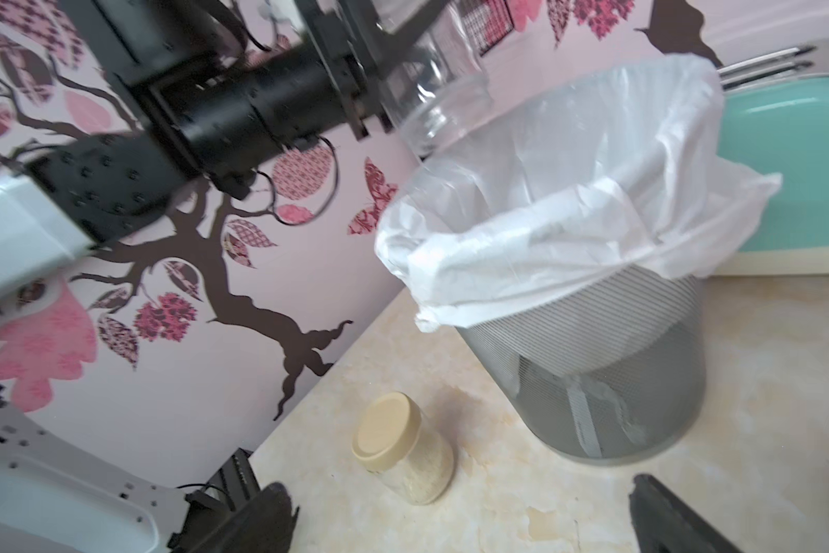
### If this picture were rotated 180 degrees, would the mint toaster end up to the right or left of the beige lid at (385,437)?
Left

### If the beige lid drifted to the left in the image, would it gain clearance from the mint toaster?
Yes

### Scanning upward from the bottom edge of the image, which of the mint toaster or the beige lid do you hit first?
The beige lid

